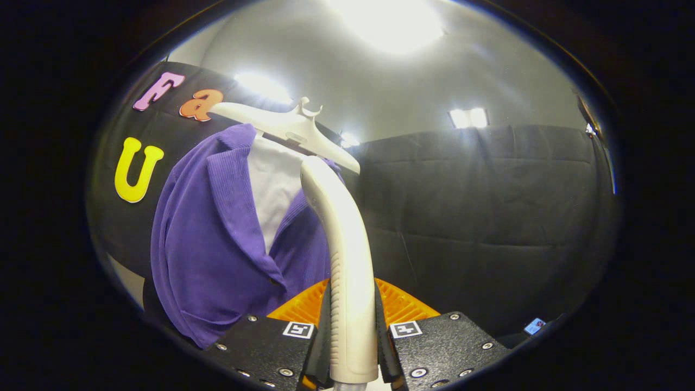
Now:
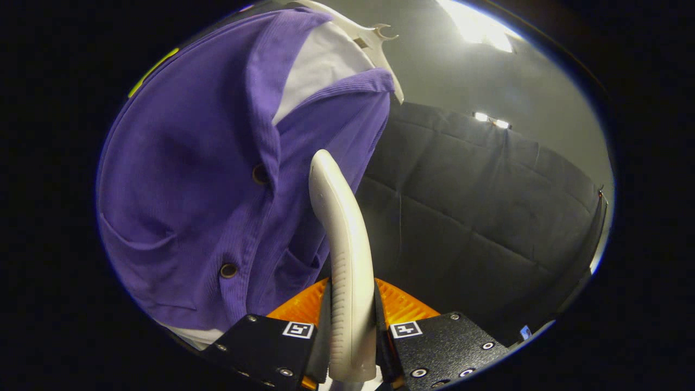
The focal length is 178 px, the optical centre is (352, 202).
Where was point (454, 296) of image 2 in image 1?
[480, 302]
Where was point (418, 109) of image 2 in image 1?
[391, 144]
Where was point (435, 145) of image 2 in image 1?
[416, 176]
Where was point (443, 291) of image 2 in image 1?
[469, 301]
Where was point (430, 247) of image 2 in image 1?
[443, 268]
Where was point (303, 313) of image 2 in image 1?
on the gripper
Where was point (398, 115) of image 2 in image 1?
[376, 157]
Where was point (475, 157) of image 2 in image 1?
[454, 173]
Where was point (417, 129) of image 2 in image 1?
[396, 166]
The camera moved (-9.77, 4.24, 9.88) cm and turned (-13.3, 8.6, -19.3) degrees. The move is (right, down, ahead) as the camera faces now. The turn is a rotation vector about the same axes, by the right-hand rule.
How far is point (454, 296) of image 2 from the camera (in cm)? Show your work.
Match in image 1: (480, 302)
Lens distortion: too large to triangulate
Estimated depth ≈ 42.5 cm
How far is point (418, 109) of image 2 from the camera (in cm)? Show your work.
Match in image 1: (391, 144)
Lens distortion: too large to triangulate
Estimated depth ≈ 65.2 cm
